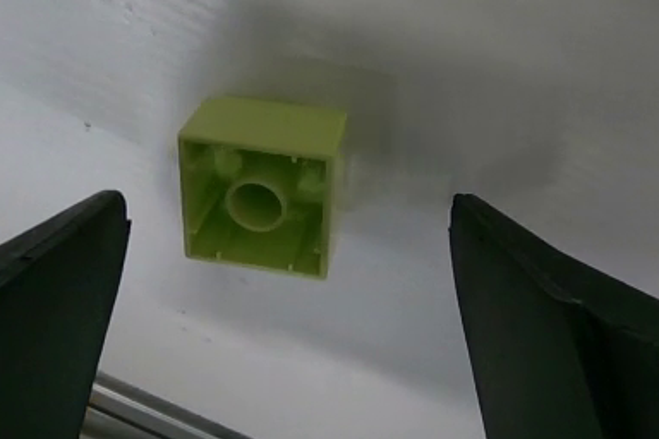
For alignment with the yellow-green lego at 259,162, what lateral step should the arm take? Answer in mm. Positive means right. -5
Tell me the distance between the camera and the yellow-green lego at 259,162. Answer in mm. 138
